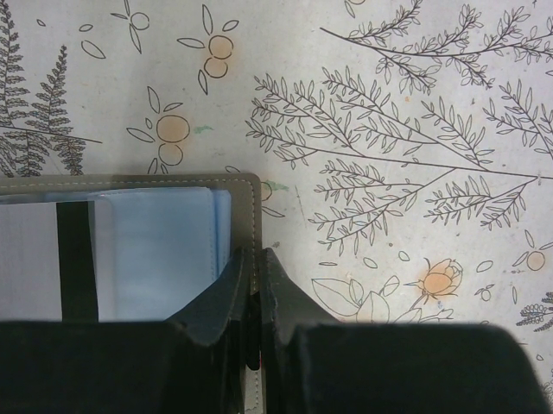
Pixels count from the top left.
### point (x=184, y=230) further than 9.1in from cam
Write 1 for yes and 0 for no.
0

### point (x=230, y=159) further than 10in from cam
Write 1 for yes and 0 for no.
0

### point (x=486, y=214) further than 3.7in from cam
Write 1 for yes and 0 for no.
1

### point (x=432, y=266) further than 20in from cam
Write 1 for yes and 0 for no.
0

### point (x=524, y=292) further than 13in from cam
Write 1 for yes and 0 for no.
0

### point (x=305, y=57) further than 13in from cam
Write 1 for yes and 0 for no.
0

